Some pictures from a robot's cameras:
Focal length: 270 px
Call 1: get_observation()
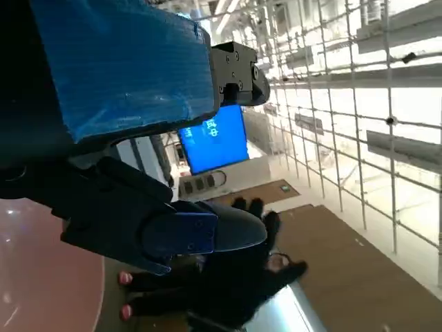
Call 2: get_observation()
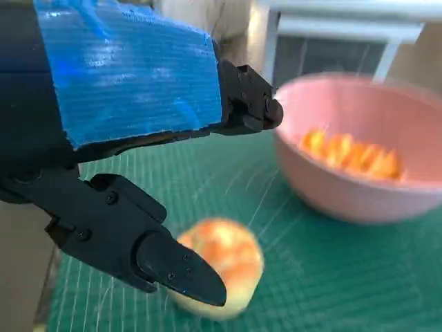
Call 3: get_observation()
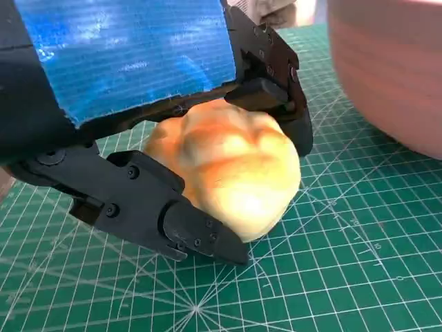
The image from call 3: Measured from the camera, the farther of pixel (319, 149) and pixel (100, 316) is pixel (319, 149).
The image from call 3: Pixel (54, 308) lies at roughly 0.12 m from the camera.
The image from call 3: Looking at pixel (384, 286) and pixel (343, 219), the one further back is pixel (343, 219).
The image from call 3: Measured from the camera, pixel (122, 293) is 0.12 m away.
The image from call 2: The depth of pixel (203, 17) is 1.74 m.
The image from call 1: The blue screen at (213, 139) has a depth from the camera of 1.46 m.
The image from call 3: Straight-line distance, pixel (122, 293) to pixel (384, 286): 0.11 m.
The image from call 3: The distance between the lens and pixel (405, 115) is 0.14 m.
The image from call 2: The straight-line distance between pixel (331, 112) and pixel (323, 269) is 0.20 m.
